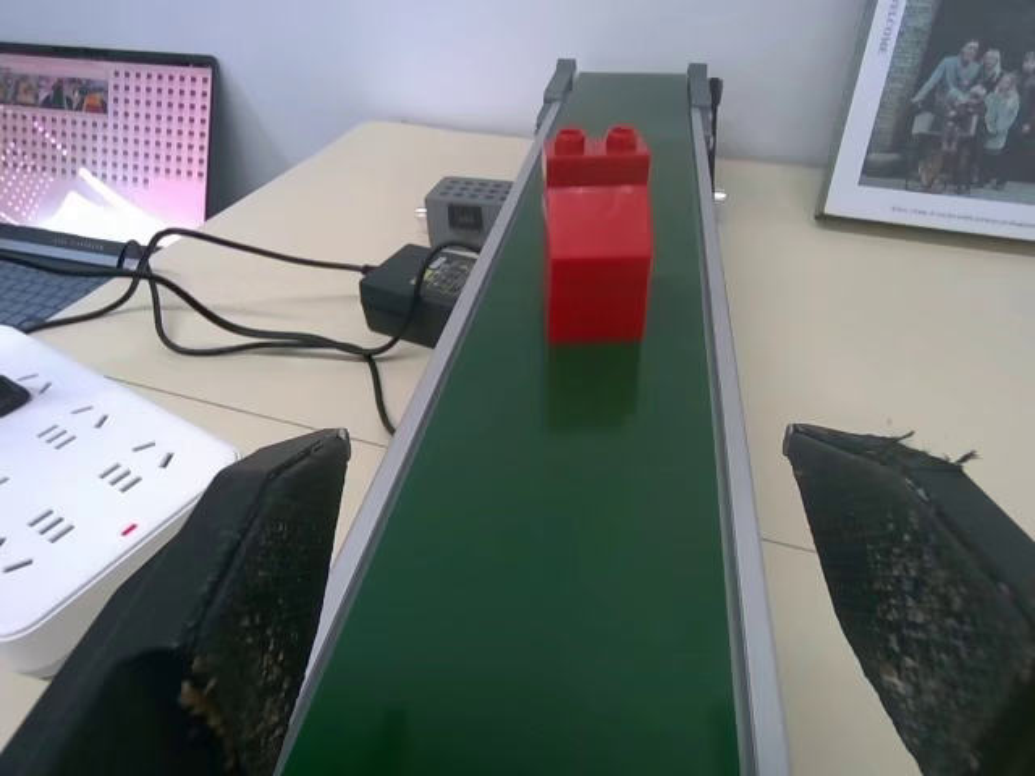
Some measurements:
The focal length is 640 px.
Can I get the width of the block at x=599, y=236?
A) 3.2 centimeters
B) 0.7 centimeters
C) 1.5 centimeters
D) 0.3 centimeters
A
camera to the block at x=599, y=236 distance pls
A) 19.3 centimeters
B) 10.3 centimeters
A
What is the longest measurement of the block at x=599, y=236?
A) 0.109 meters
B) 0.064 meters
B
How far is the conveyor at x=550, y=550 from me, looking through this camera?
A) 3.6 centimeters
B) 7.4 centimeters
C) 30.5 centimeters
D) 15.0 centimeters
D
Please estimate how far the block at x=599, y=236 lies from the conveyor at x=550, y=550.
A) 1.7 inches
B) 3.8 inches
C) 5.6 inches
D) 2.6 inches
B
